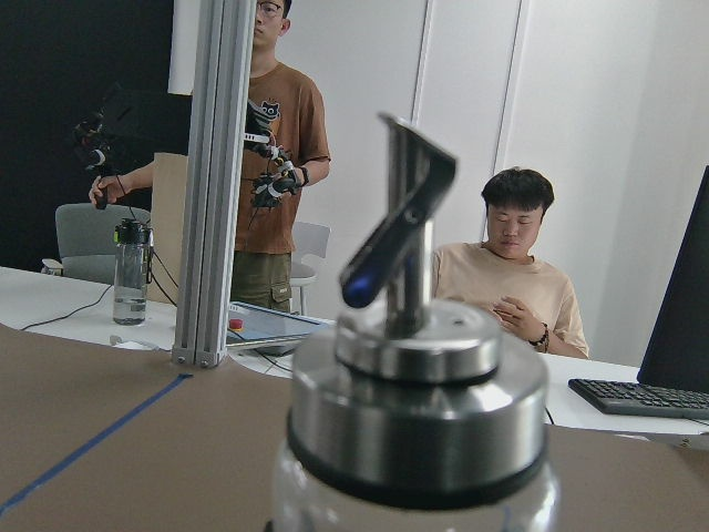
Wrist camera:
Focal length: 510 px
### i need the depth for point (98, 310)
[m]
1.24 m.

### Depth to point (593, 214), please. [m]
2.42 m.

### please estimate depth for point (266, 222)
[m]
1.75 m.

